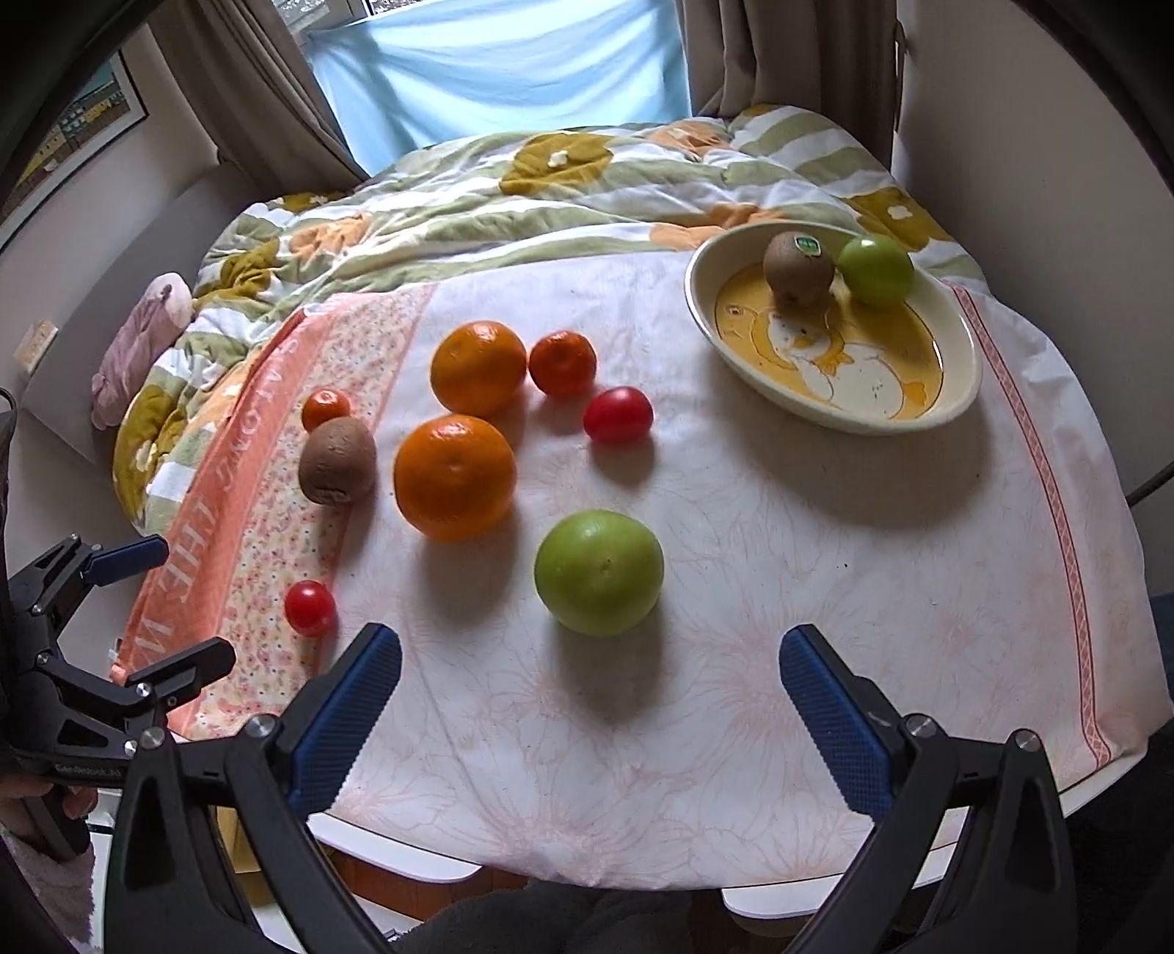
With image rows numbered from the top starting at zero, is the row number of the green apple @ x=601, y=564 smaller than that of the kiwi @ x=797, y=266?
no
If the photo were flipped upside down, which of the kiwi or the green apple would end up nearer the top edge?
the green apple
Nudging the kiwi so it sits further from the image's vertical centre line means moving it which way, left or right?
right
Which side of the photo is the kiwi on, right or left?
right
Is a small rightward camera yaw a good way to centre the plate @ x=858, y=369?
yes
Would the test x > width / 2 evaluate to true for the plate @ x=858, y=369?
yes
